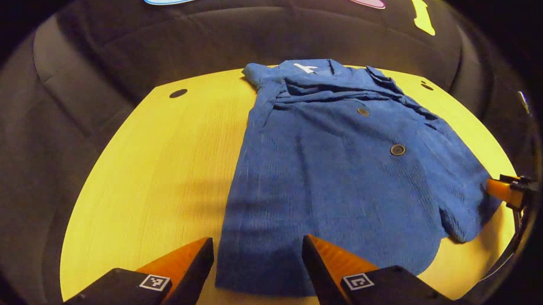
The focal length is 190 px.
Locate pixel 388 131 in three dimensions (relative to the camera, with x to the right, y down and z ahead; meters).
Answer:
(0.181, -0.042, 0.255)

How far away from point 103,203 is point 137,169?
84 millimetres

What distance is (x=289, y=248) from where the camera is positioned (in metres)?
0.149

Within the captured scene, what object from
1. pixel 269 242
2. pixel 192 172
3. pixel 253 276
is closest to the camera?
pixel 253 276

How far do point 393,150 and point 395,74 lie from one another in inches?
23.74

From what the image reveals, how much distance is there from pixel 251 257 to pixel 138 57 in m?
0.669

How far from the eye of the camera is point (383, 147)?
0.236 m

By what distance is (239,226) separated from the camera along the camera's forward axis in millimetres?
166

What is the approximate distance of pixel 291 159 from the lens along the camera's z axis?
9.29 inches

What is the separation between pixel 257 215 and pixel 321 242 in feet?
0.246

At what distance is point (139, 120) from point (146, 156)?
16.4 centimetres

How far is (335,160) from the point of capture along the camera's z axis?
0.747 feet

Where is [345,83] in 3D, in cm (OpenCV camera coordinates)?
(15.6, -16.8, 35.7)

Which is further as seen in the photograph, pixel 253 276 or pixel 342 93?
pixel 342 93

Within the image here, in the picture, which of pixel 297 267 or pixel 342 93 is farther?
pixel 342 93

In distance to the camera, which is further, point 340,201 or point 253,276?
point 340,201

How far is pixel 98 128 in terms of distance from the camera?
1.605 ft

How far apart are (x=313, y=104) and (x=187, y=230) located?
295 millimetres

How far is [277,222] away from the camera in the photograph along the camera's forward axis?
170 millimetres

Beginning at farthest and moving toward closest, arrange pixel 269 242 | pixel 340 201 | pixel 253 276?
pixel 340 201, pixel 269 242, pixel 253 276

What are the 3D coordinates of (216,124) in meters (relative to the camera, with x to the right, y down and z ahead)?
(-0.091, -0.055, 0.306)

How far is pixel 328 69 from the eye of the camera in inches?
19.94

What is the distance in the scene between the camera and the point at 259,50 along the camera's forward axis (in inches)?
19.68
